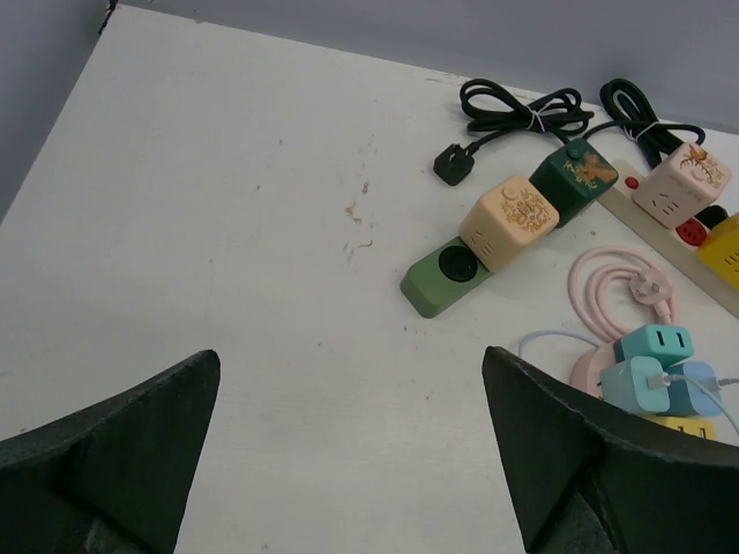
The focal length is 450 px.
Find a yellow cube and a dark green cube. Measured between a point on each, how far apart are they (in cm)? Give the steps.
Yellow cube: pixel (512, 216), depth ≈ 36.9 cm
Dark green cube: pixel (573, 176), depth ≈ 40.3 cm
Offset across the image ≈ 7.8 cm
Depth offset = 40.3 - 36.9 = 3.4 cm
Distance = √(offset across the image² + depth offset²) = √(7.8² + 3.4²) = 8.5 cm
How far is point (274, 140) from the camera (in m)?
0.469
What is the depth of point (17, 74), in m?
0.420
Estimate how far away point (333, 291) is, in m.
0.409
